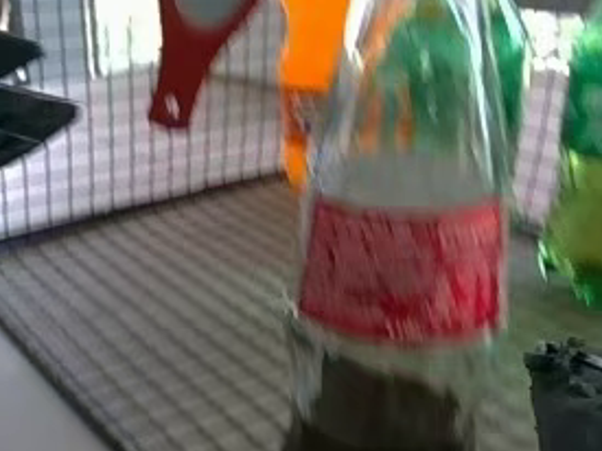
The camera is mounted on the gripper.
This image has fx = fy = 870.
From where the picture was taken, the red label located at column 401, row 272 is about 20.9 cm away.
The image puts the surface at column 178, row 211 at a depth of 48.8 cm.
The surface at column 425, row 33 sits 20.6 cm from the camera.
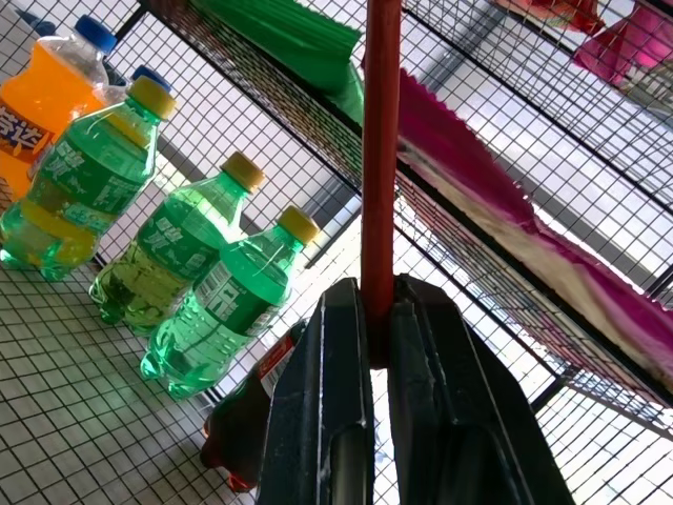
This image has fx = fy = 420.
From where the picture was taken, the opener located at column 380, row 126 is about 8.0 cm away.
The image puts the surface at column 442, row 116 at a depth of 10.8 cm.
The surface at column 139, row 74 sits 32.6 cm from the camera.
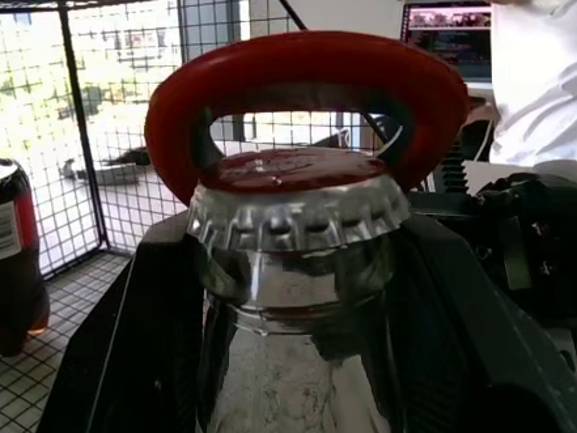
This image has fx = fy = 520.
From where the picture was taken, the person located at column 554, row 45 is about 92.7 cm away.
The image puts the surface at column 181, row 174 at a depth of 7.9 cm.
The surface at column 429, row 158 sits 7.9 cm from the camera.
